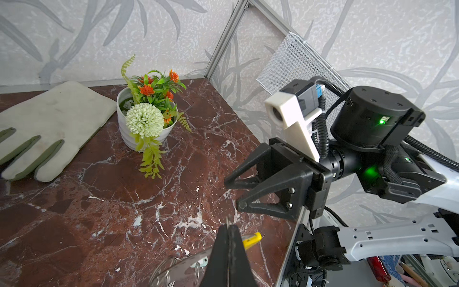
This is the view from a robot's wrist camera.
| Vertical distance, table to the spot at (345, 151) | 34.4 centimeters. |
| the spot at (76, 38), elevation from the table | 9.9 centimeters. |
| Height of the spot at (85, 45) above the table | 8.4 centimeters. |
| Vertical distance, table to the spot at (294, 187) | 30.5 centimeters. |
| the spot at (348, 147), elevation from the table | 35.0 centimeters. |
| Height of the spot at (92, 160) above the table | 0.0 centimeters. |
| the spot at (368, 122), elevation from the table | 38.4 centimeters. |
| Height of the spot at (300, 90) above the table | 37.0 centimeters. |
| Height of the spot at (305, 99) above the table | 36.8 centimeters. |
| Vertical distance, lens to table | 40.7 centimeters. |
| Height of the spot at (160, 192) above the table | 0.0 centimeters. |
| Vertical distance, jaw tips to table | 31.8 centimeters. |
